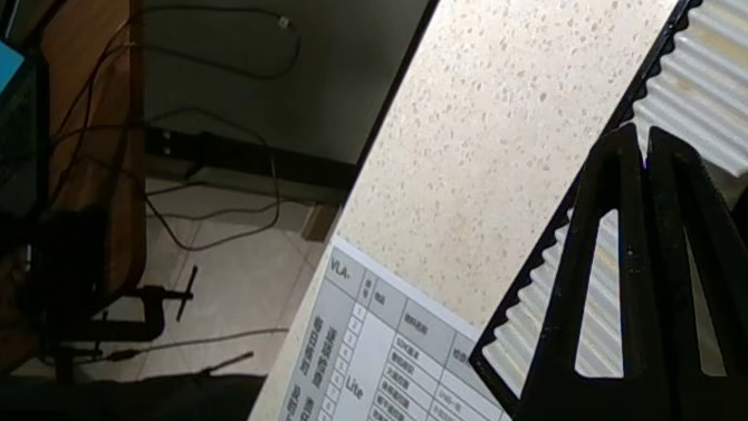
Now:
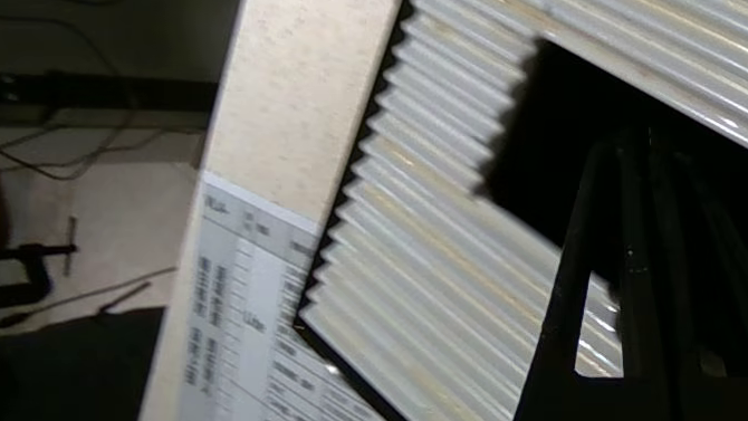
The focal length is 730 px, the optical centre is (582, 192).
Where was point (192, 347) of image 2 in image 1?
[290, 404]
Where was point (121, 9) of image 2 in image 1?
[272, 86]
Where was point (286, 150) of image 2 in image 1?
[416, 225]
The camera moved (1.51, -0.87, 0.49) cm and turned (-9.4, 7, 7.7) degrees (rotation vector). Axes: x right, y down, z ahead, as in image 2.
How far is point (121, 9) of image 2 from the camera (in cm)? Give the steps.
In image 1: (272, 86)
Lens distortion: small
Corrected for the turn = (272, 86) rotated by (9.4, -7, -7.7) degrees = (126, 3)
Disparity in y = 3 - 9 = -6 px, too small to triangulate
Estimated depth ≈ 148.6 cm
